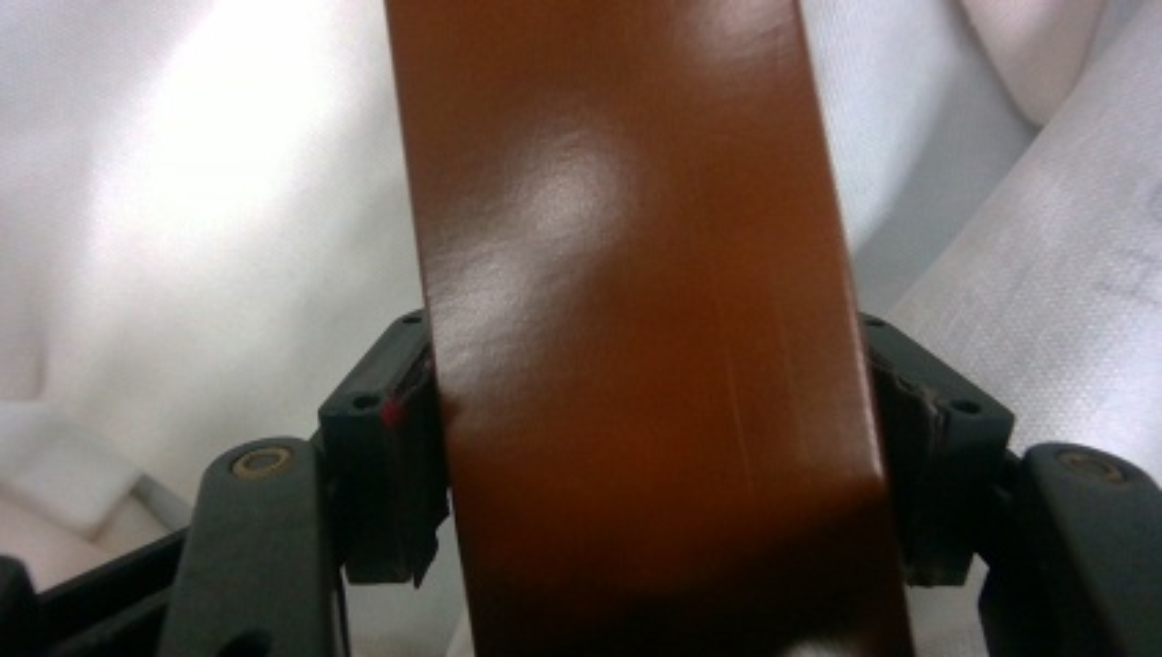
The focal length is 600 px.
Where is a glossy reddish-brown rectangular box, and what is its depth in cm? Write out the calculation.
Location: (631, 302)
Opposite edges: (435, 357), (851, 300)
Apparent size = √((851 - 435)² + (357 - 300)²) = 420 px
Actual size ≈ 5.0 cm
Depth = focal length × actual size / apparent size = 600 × 5.0 / 420 = 7.1 cm
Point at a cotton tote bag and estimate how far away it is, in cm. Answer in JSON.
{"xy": [179, 220], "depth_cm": 13.5}
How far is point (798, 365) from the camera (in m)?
0.070
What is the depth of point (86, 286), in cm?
13.5
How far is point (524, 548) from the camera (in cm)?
7.3
